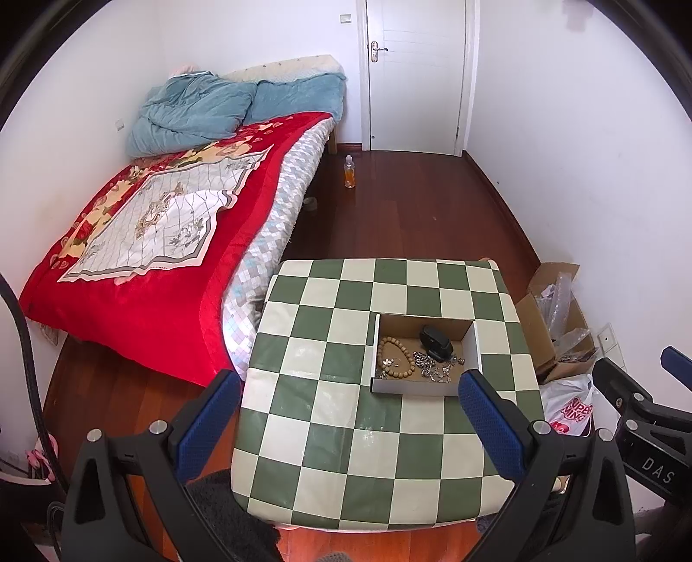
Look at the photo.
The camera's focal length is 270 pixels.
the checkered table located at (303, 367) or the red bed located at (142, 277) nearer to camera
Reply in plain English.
Looking at the checkered table located at (303, 367) and the red bed located at (142, 277), the camera sits closer to the checkered table.
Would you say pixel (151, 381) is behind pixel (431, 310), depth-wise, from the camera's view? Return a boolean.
True
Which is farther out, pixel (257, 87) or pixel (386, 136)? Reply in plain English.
Comparing how far pixel (257, 87) and pixel (386, 136) are from the camera, the farther is pixel (386, 136).
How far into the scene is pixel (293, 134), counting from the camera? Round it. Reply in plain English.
Relative to the camera, pixel (293, 134) sits at a depth of 1.19 m.
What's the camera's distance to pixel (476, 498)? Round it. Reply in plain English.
The depth of pixel (476, 498) is 0.29 m.
